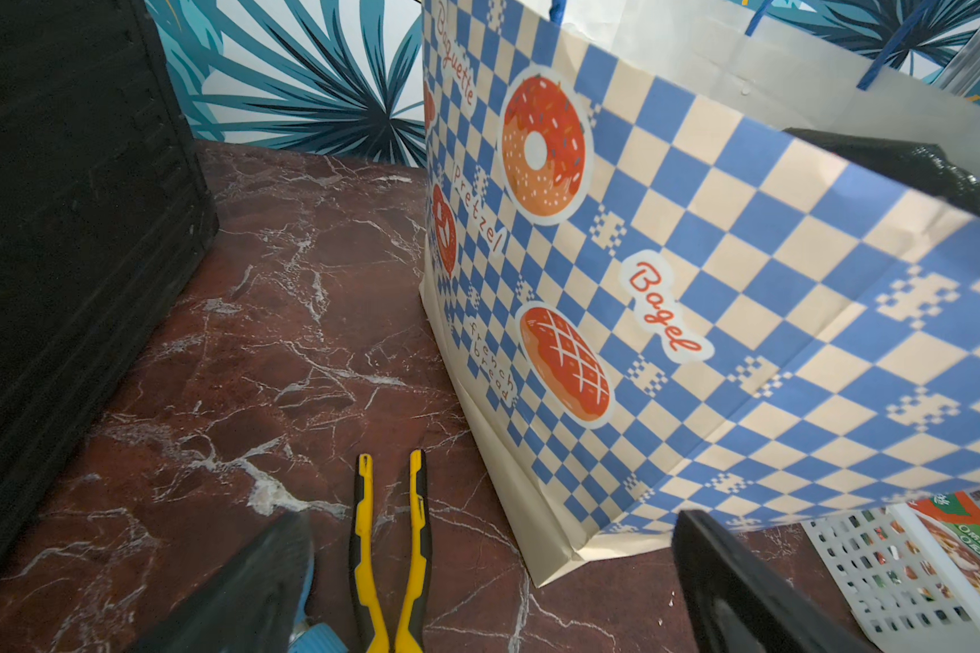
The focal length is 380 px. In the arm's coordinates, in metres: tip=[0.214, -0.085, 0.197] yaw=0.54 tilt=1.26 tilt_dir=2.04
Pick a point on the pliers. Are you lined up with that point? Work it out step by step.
Pliers: at (363, 590)
Going straight down, the gripper lands at: (419, 631)
Error right in the picture ≈ -0.036 m
Error up in the picture ≈ 0.018 m
Picture right, in the arm's axes = (cos(yaw), sin(yaw)) = (cos(0.54), sin(0.54)) = (0.858, 0.514)
Picture up, in the arm's axes = (-sin(yaw), cos(yaw)) = (-0.514, 0.858)
Move = error right × picture right + error up × picture up = -0.036 × (0.858, 0.514) + 0.018 × (-0.514, 0.858) = (-0.040, -0.003) m
Goal = tip + move = (0.214, -0.085) + (-0.040, -0.003) = (0.174, -0.088) m
Length of the move = √((-0.040)² + (-0.003)²) = 0.040 m
Lined up (within 0.02 m)? 0.040 ≥ 0.02, so no
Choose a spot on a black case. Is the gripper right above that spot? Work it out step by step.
Black case: at (82, 221)
Going straight down, the gripper lands at: (419, 631)
Error right in the picture ≈ -0.239 m
Error up in the picture ≈ 0.170 m
Picture right, in the arm's axes = (cos(yaw), sin(yaw)) = (cos(0.54), sin(0.54)) = (0.858, 0.514)
Picture up, in the arm's axes = (-sin(yaw), cos(yaw)) = (-0.514, 0.858)
Move = error right × picture right + error up × picture up = -0.239 × (0.858, 0.514) + 0.170 × (-0.514, 0.858) = (-0.292, 0.023) m
Goal = tip + move = (0.214, -0.085) + (-0.292, 0.023) = (-0.078, -0.062) m
Length of the move = √((-0.292)² + 0.023²) = 0.293 m
Lined up (within 0.02 m)? 0.293 ≥ 0.02, so no
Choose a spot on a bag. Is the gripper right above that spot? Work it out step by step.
Bag: at (732, 331)
Going straight down, the gripper lands at: (419, 631)
Error right in the picture ≈ 0.063 m
Error up in the picture ≈ 0.043 m
Picture right, in the arm's axes = (cos(yaw), sin(yaw)) = (cos(0.54), sin(0.54)) = (0.858, 0.514)
Picture up, in the arm's axes = (-sin(yaw), cos(yaw)) = (-0.514, 0.858)
Move = error right × picture right + error up × picture up = 0.063 × (0.858, 0.514) + 0.043 × (-0.514, 0.858) = (0.032, 0.069) m
Goal = tip + move = (0.214, -0.085) + (0.032, 0.069) = (0.246, -0.016) m
Length of the move = √(0.032² + 0.069²) = 0.076 m
Lined up (within 0.02 m)? 0.076 ≥ 0.02, so no
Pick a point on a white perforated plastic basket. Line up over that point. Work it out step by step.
White perforated plastic basket: at (918, 608)
Going straight down, the gripper lands at: (419, 631)
Error right in the picture ≈ 0.306 m
Error up in the picture ≈ 0.012 m
Picture right, in the arm's axes = (cos(yaw), sin(yaw)) = (cos(0.54), sin(0.54)) = (0.858, 0.514)
Picture up, in the arm's axes = (-sin(yaw), cos(yaw)) = (-0.514, 0.858)
Move = error right × picture right + error up × picture up = 0.306 × (0.858, 0.514) + 0.012 × (-0.514, 0.858) = (0.256, 0.168) m
Goal = tip + move = (0.214, -0.085) + (0.256, 0.168) = (0.470, 0.083) m
Length of the move = √(0.256² + 0.168²) = 0.306 m
Lined up before the move (within 0.02 m)? 0.306 ≥ 0.02, so no
